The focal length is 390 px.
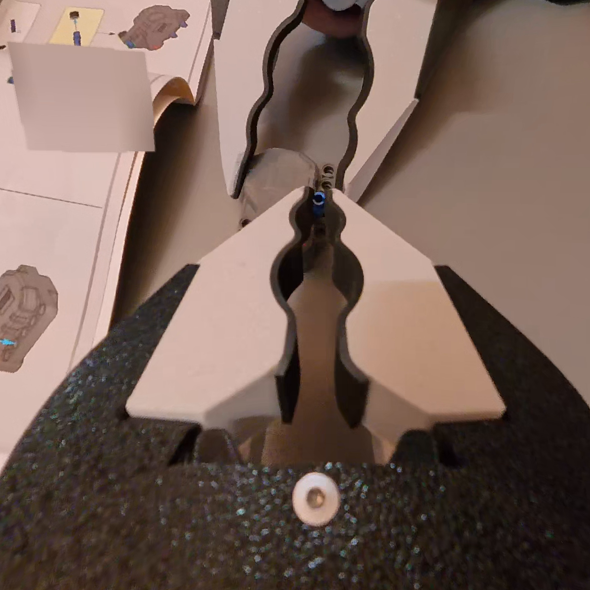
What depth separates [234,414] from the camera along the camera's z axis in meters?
0.070

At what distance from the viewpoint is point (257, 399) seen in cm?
7.2

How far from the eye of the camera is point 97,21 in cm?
21.2

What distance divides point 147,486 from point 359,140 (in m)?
0.137

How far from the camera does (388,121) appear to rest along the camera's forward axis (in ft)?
0.481

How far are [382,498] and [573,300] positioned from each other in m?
0.166

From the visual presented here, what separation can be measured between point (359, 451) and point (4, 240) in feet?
0.530

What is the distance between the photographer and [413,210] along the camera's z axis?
0.600ft

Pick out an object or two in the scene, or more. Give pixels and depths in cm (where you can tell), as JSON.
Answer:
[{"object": "small blue pin", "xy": [318, 201]}, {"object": "block", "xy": [282, 177], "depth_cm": 16.2}]

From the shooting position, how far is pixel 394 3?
0.417 ft

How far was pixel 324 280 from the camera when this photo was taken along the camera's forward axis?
0.176 meters

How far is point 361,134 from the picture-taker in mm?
149

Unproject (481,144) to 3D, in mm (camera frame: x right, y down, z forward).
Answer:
(101, -82, 190)

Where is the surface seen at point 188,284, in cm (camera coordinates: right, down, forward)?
(-2.4, -0.4, 9.3)
